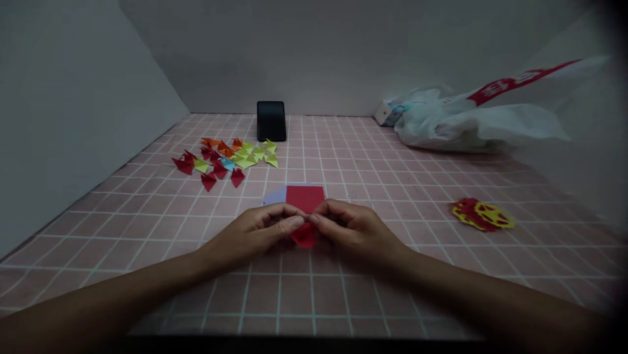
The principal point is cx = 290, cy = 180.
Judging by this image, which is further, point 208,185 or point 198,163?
point 198,163

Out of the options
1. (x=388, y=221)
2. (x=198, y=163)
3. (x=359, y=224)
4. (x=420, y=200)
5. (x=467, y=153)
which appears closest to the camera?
(x=359, y=224)

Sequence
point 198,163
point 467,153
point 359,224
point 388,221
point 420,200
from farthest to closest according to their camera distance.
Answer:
point 467,153
point 198,163
point 420,200
point 388,221
point 359,224

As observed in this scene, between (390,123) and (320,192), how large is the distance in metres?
0.401

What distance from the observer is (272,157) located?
34.7cm

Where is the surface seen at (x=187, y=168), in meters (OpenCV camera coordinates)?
(-0.221, -0.034, 0.328)

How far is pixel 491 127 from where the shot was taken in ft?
0.923

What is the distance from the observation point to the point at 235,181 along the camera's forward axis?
308 millimetres

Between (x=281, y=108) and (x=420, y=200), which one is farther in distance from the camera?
(x=281, y=108)

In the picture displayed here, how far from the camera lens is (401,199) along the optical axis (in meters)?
0.290

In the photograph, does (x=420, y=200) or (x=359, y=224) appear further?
(x=420, y=200)

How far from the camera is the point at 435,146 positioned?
36.4 centimetres

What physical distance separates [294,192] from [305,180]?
0.166 feet

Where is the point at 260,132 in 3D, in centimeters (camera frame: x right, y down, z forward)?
(-8.1, -17.2, 41.3)

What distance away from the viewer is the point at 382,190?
304 millimetres

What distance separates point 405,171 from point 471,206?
0.133 metres

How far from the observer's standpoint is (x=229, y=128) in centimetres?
45.4

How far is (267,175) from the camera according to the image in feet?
1.057

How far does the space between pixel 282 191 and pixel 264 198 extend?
3.8 centimetres

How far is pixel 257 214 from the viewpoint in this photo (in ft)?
0.582

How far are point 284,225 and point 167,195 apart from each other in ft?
0.809

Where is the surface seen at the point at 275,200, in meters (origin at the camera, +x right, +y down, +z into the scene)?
(-0.027, 0.050, 0.283)

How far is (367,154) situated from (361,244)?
0.311 m
